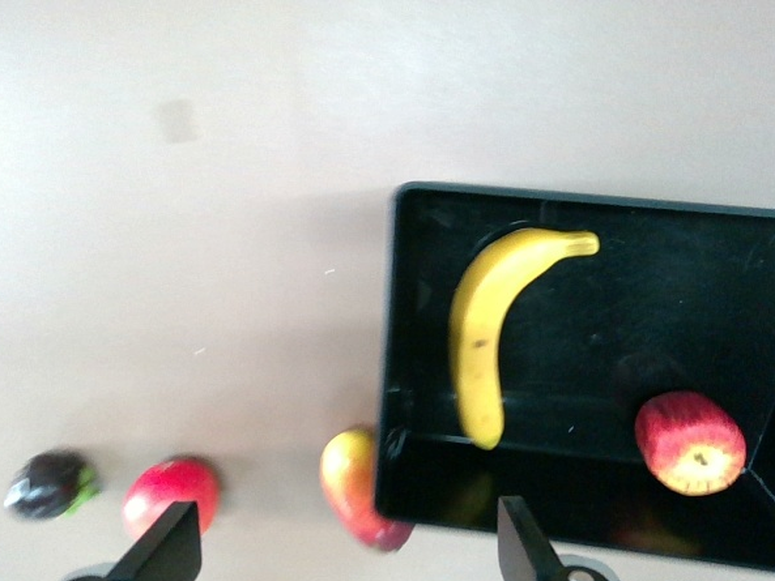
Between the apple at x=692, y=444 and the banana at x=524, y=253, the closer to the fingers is the banana.
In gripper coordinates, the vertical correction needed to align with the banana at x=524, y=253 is 9.0 centimetres up.
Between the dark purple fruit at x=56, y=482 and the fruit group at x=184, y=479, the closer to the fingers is the fruit group.
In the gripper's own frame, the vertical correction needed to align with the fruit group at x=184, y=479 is 10.9 centimetres down.
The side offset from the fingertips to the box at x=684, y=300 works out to 23.8 centimetres to the right.
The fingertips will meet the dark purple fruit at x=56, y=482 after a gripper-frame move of 30.1 centimetres to the left, 12.0 centimetres down and 30.1 centimetres forward.
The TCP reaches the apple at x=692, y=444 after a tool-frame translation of 23.0 centimetres to the right, 4.4 centimetres down and 19.2 centimetres forward.
